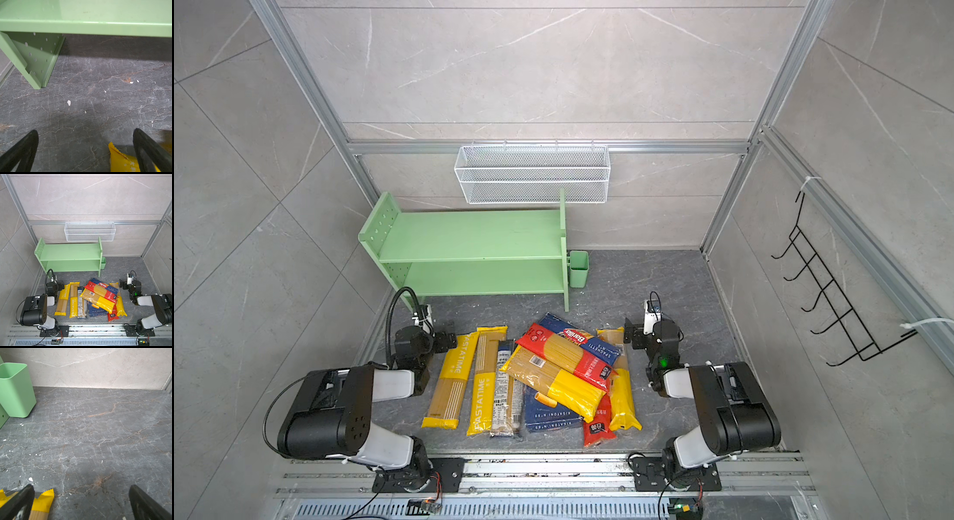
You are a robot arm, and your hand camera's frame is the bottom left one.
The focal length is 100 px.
State whether the green cup at (x=10, y=389) appears left or right of the gripper.
=> I'd say left.
How far above or below the gripper's pointing line does the green cup at (x=10, y=389) sit in the in-hand camera?
=> 7.2 cm up in the tool frame.
How far to go forward till I'm level with the green cup at (x=10, y=389)?
=> 16.2 cm.
